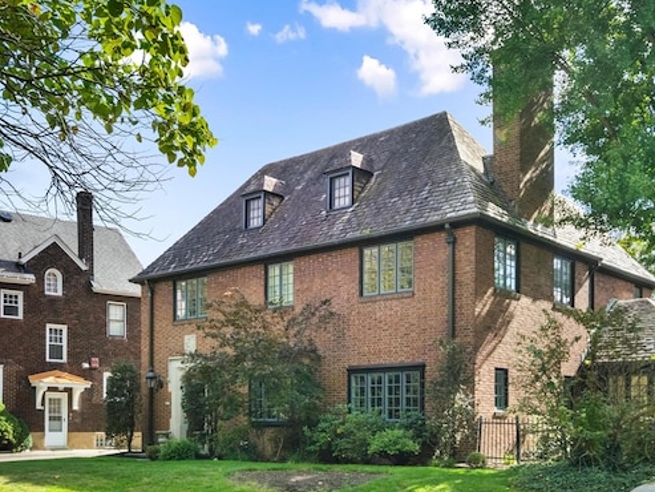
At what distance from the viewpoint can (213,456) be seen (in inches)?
808

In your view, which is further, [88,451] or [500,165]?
[88,451]

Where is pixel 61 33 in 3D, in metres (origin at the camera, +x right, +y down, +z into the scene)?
(-2.22, -1.77, 6.62)

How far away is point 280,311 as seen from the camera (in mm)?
21050

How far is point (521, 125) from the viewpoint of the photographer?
20.6 meters

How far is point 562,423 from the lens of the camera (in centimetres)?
1287

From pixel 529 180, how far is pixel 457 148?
6.94 ft

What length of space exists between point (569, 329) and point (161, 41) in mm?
18955

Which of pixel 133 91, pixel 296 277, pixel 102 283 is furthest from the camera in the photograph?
pixel 102 283

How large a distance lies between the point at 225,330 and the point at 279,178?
6.35 meters

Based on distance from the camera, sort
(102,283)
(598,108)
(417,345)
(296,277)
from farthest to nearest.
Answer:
(102,283), (296,277), (417,345), (598,108)

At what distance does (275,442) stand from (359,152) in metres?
9.61

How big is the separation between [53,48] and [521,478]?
9892 millimetres

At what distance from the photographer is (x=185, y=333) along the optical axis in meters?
25.4

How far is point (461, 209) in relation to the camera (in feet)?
60.4

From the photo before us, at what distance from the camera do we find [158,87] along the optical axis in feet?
21.0

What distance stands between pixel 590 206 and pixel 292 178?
40.8ft

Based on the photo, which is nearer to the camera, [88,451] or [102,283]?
[88,451]

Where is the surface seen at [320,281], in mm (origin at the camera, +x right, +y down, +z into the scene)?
(-180, 975, 21524)

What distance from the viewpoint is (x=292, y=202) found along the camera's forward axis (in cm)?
2449

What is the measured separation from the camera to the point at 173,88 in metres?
6.40

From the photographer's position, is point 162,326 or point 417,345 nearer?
point 417,345

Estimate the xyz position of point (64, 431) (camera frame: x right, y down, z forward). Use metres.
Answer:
(-11.20, 7.90, 33.61)
